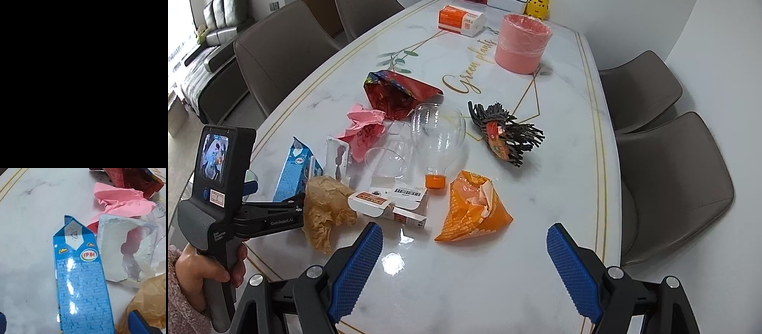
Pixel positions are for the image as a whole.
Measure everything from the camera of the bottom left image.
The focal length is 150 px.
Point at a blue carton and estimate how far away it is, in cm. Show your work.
Pixel: (82, 292)
Opposite edges: (56, 290), (106, 282)
Apparent size = √((106 - 56)² + (290 - 282)²) = 51 px
True size ≈ 3.9 cm
Depth = focal length × true size / apparent size = 150 × 3.9 / 51 = 11.5 cm
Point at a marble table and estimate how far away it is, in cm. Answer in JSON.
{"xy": [22, 248], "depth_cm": 20.4}
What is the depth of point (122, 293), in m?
0.175
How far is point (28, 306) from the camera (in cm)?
17.2
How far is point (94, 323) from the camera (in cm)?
10.2
